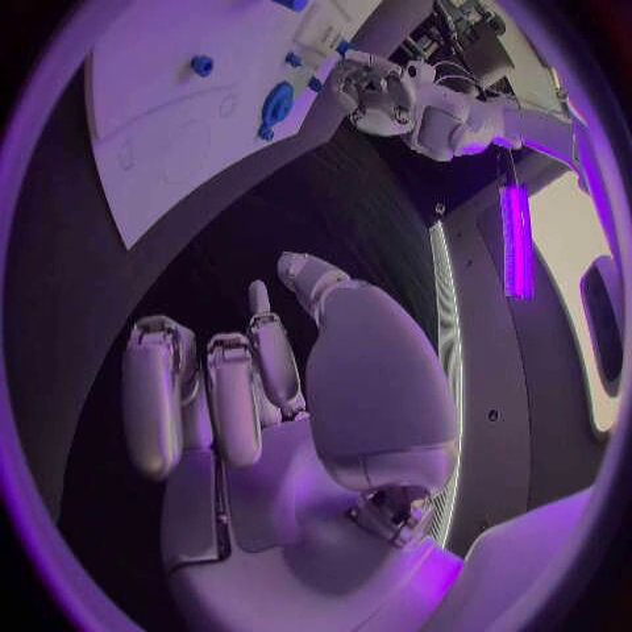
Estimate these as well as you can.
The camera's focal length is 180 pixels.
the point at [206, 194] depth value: 22cm
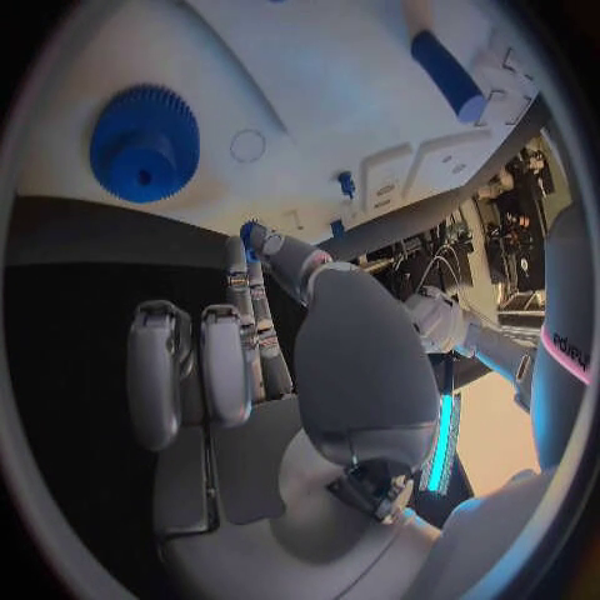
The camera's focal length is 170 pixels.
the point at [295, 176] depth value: 13cm
